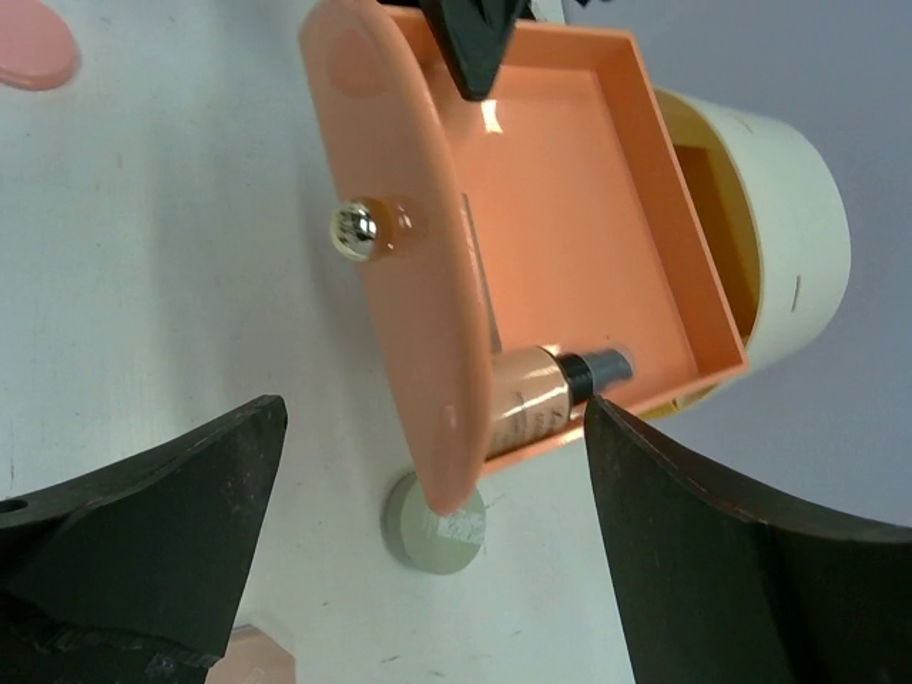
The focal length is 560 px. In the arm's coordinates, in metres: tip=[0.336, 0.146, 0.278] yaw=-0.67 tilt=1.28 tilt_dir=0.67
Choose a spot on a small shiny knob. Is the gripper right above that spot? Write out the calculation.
Small shiny knob: pixel (356, 225)
Where the gripper would land: (194, 477)
Gap right in the picture ≈ -0.010 m, after correcting for the viewing angle (in raw pixels, the point is right of the landing spot)
Gap up in the picture ≈ 0.070 m
Picture right, in the arm's axes = (cos(yaw), sin(yaw)) = (cos(-0.67), sin(-0.67)) = (0.784, -0.621)
Picture up, in the arm's axes = (-sin(yaw), cos(yaw)) = (0.621, 0.784)
Move = gap right × picture right + gap up × picture up = -0.010 × (0.784, -0.621) + 0.070 × (0.621, 0.784) = (0.036, 0.061) m
Target = tip + move = (0.336, 0.146) + (0.036, 0.061) = (0.372, 0.207) m
Length of the move = √(0.036² + 0.061²) = 0.071 m
Lined up (within 0.02 m)? 0.071 ≥ 0.02, so no
